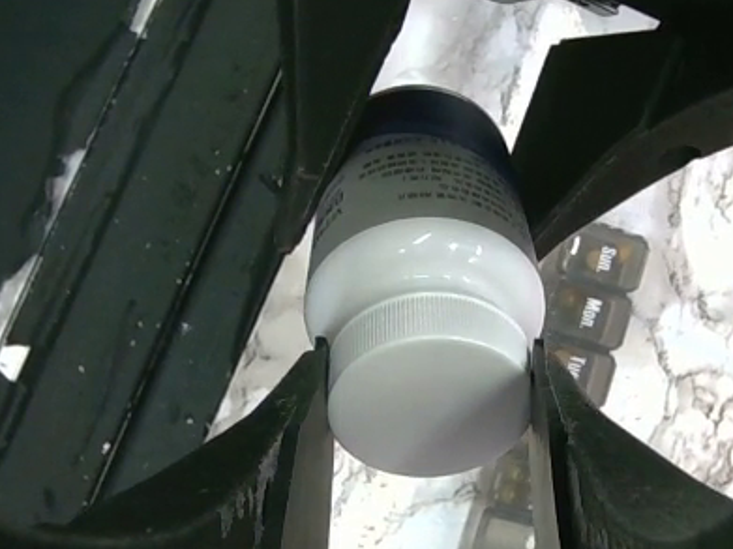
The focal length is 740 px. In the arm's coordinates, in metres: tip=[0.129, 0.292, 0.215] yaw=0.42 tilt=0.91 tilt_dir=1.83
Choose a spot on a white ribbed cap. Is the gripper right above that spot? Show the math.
White ribbed cap: pixel (430, 366)
Spot straight below the gripper: (436, 372)
Gap right in the picture ≈ -0.004 m
Gap up in the picture ≈ 0.003 m
Picture right, in the arm's axes = (cos(yaw), sin(yaw)) = (cos(0.42), sin(0.42)) = (0.913, 0.408)
Picture up, in the arm's axes = (-sin(yaw), cos(yaw)) = (-0.408, 0.913)
Move = gap right · picture right + gap up · picture up = -0.004 · (0.913, 0.408) + 0.003 · (-0.408, 0.913) = (-0.005, 0.001) m
Target = tip + move = (0.129, 0.292) + (-0.005, 0.001) = (0.124, 0.293) m
Distance to move = √((-0.005)² + 0.001²) = 0.005 m
Lined up (within 0.02 m)? 0.005 < 0.02, so yes
